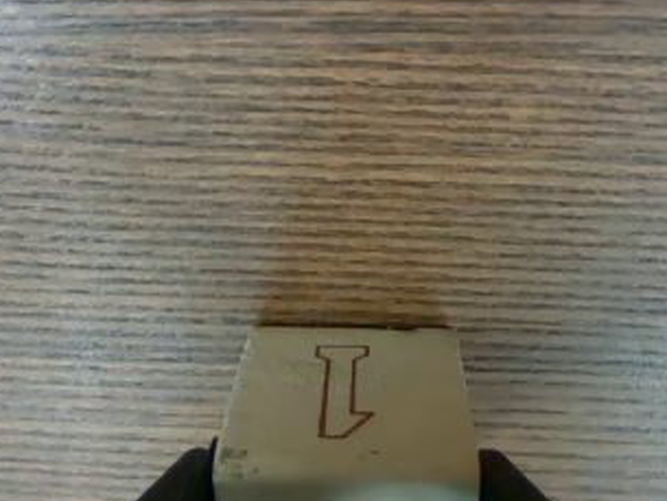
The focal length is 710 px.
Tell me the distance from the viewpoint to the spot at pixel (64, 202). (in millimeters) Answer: It's about 98 mm away.
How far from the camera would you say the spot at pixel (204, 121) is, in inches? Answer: Somewhere near 4 in.
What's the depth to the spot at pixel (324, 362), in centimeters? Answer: About 10 cm from the camera.
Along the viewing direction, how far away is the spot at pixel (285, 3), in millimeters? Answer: I'd say 84 mm.
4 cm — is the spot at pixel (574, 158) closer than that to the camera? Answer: no
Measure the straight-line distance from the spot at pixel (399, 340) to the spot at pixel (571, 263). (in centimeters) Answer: It comes to 3 cm.
